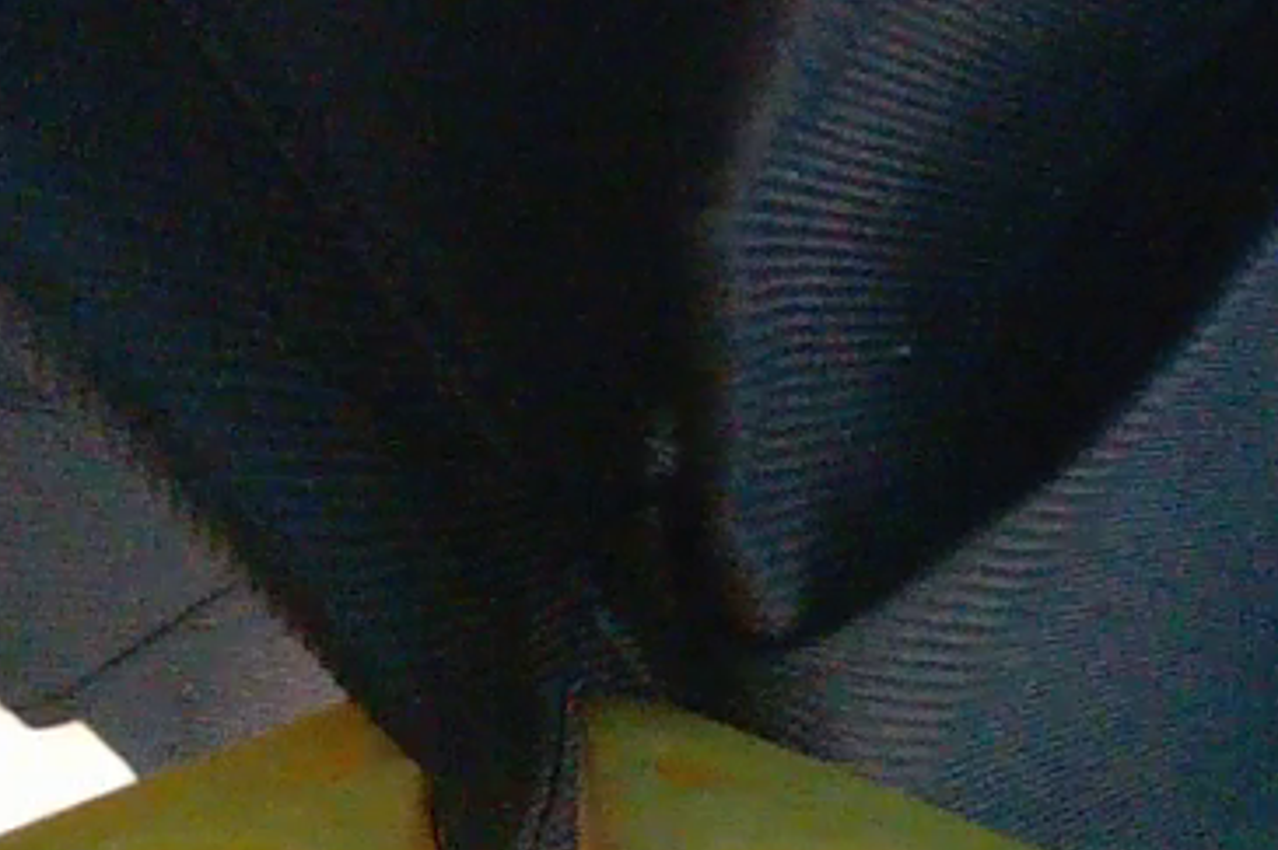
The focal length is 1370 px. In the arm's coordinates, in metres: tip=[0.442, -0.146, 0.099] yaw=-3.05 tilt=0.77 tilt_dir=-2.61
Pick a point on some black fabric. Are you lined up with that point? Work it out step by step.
Black fabric: pixel (526, 480)
Spot straight below the gripper: (508, 767)
Gap right in the picture ≈ 0.002 m
Gap up in the picture ≈ 0.020 m
Picture right, in the arm's axes = (cos(yaw), sin(yaw)) = (cos(-3.05), sin(-3.05)) = (-0.996, -0.091)
Picture up, in the arm's axes = (-sin(yaw), cos(yaw)) = (0.091, -0.996)
Move = gap right * picture right + gap up * picture up = 0.002 * (-0.996, -0.091) + 0.020 * (0.091, -0.996) = (0.000, -0.020) m
New position = tip + move = (0.442, -0.146) + (0.000, -0.020) = (0.442, -0.166) m
Length of the move = sqrt(0.000^2 + (-0.020)^2) = 0.02000 m
Lined up (within 0.02 m)? 0.02000 >= 0.02, so no
